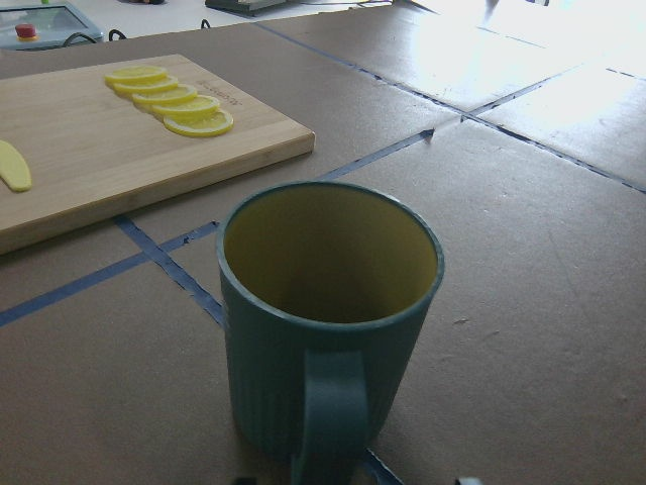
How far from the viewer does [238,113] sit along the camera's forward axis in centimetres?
43.6

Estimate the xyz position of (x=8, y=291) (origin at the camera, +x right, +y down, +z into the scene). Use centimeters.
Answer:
(-17.5, 2.6, 26.0)

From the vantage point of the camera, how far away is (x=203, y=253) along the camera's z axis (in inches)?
11.95

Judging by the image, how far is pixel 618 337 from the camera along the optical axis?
0.932ft

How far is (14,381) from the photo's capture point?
0.218m

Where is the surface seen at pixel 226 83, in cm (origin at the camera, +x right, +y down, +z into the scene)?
(-10.1, -16.9, 49.2)

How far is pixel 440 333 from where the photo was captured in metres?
0.271

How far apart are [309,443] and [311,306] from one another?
11.0 cm

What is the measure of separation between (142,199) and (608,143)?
489 mm

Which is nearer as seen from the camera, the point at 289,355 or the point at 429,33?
the point at 289,355

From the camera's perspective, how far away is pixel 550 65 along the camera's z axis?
29.32 inches

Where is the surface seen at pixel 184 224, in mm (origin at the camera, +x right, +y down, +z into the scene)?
(-96, -14, 324)

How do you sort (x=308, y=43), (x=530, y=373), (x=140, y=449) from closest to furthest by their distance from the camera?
1. (x=140, y=449)
2. (x=530, y=373)
3. (x=308, y=43)

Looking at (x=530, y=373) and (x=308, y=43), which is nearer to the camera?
(x=530, y=373)

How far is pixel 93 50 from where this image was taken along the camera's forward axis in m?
0.570

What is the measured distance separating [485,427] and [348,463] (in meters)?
0.116

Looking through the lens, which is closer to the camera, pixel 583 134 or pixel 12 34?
pixel 583 134

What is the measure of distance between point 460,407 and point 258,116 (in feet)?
1.022

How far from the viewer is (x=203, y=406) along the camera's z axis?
0.219m

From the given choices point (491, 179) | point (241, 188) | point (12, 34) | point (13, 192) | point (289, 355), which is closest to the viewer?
point (289, 355)

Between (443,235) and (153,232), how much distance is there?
20.5 centimetres

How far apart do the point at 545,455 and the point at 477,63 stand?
630 mm

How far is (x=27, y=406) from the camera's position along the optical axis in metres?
0.209
